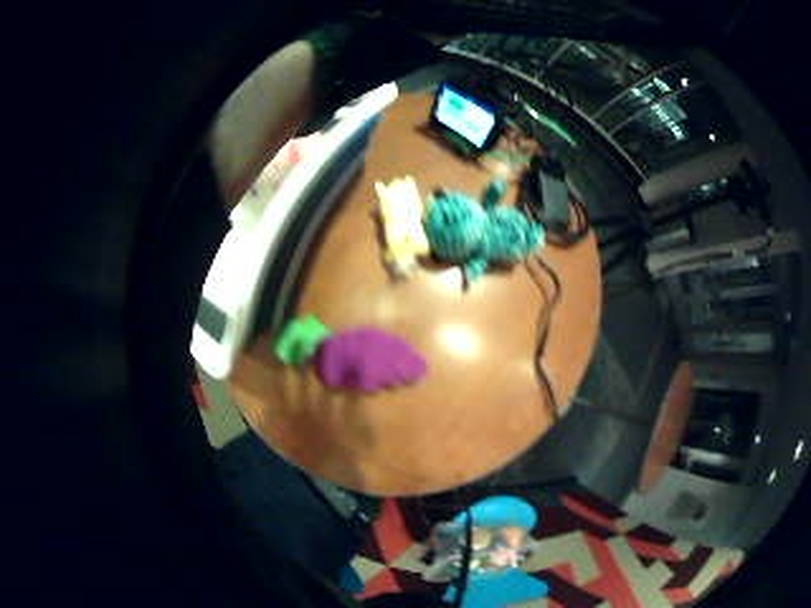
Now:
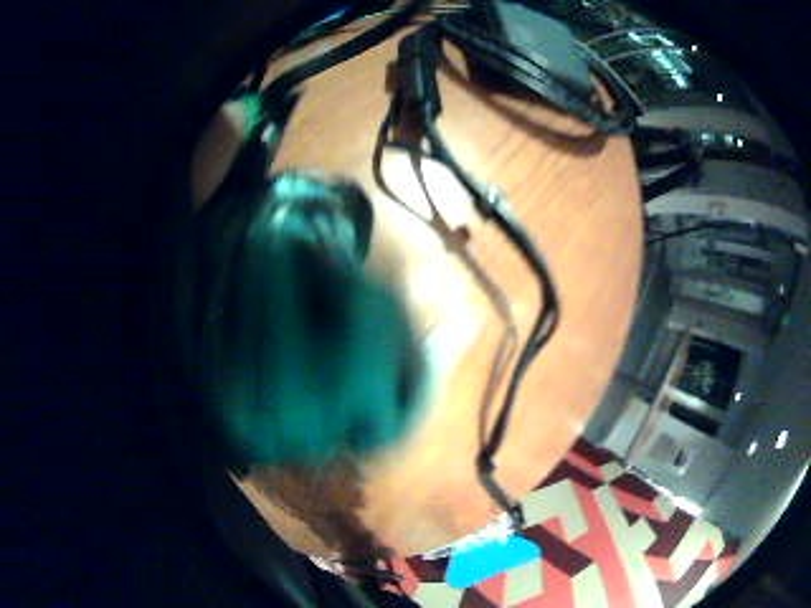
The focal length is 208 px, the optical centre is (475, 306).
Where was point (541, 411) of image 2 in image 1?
[557, 337]
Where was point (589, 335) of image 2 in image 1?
[574, 310]
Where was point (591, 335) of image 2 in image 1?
[575, 311]
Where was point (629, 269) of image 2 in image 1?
[593, 290]
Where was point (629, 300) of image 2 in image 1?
[595, 304]
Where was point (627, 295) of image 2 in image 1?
[593, 301]
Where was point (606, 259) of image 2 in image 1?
[579, 283]
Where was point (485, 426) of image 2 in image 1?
[537, 332]
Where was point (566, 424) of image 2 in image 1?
[570, 356]
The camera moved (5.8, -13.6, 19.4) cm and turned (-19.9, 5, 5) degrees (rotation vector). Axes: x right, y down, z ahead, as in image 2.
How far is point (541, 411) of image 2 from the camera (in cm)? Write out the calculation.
In image 1: (557, 337)
Lens distortion: too large to triangulate
Estimated depth ≈ 11.6 cm
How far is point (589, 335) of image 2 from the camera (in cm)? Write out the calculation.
In image 1: (574, 310)
Lens distortion: too large to triangulate
Estimated depth ≈ 12.0 cm
